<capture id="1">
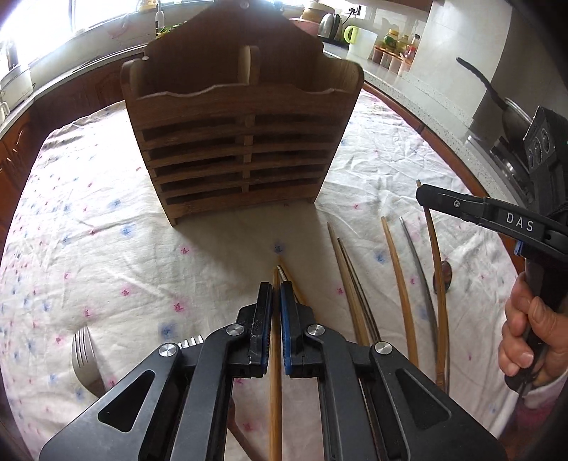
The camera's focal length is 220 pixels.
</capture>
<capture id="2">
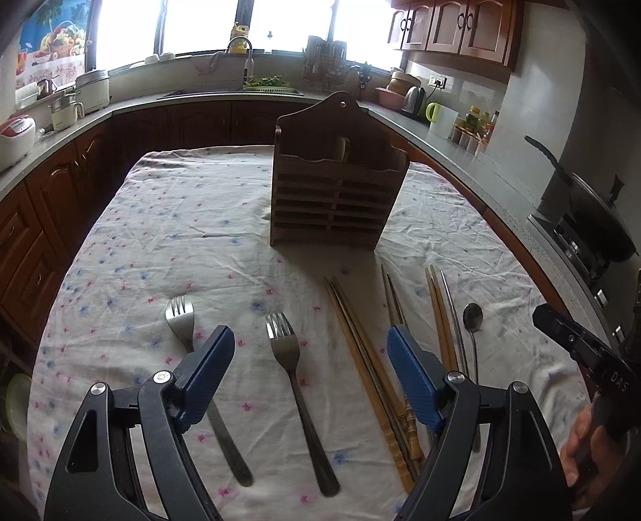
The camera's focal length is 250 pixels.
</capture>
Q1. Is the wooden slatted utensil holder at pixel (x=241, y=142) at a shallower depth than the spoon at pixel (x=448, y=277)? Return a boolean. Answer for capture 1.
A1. true

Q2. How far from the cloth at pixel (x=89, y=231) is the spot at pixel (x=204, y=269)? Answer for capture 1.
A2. 5.2 inches

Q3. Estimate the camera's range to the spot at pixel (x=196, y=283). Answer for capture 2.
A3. 9.6 inches

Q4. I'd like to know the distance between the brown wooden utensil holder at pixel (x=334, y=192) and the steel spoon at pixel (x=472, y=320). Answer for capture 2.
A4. 9.0 inches

